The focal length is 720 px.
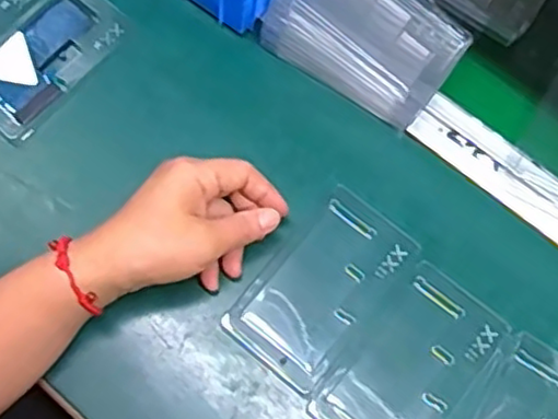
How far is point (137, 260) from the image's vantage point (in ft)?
1.375

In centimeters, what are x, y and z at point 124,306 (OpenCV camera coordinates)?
(-10.1, 6.4, 46.6)

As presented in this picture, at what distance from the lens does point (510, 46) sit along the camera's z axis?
0.548 metres

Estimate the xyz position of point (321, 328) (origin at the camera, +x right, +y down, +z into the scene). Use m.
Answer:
(0.028, 0.079, 0.476)

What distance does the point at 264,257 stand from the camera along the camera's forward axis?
48.8 centimetres

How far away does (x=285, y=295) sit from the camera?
482 millimetres

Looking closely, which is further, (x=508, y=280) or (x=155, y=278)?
(x=508, y=280)

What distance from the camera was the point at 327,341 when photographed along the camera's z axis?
474 millimetres

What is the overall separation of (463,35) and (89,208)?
29.3cm

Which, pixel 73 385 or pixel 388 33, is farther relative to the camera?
pixel 388 33

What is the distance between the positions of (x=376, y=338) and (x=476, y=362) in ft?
0.211

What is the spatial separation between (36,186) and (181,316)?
0.138 metres

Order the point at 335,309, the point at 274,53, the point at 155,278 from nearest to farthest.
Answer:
the point at 155,278 → the point at 335,309 → the point at 274,53

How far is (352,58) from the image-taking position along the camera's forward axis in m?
0.507

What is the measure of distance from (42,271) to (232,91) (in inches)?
7.61

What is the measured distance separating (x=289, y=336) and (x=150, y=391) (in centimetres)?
9.6

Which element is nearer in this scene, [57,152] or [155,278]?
[155,278]

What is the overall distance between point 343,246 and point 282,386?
10.1cm

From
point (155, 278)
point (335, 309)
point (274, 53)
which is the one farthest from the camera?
point (274, 53)

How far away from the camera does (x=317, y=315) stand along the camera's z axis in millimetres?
479

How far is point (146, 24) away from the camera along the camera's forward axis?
1.763ft

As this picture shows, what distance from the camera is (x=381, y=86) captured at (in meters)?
0.507

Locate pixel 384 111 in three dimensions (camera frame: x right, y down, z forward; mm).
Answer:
(74, -70, 513)
